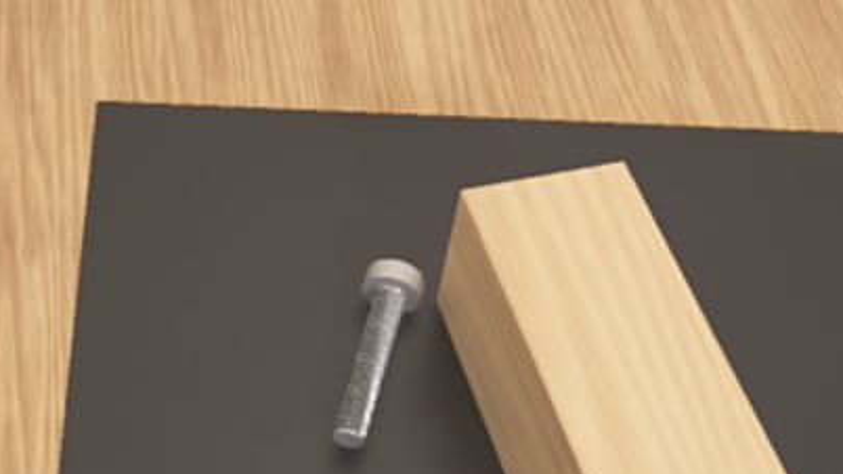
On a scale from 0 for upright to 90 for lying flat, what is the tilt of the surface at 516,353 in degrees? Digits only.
0

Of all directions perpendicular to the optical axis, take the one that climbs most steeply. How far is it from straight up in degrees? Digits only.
52

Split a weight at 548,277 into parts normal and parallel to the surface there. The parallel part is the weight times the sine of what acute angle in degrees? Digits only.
0

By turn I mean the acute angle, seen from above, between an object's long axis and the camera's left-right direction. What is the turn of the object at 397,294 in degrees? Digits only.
77

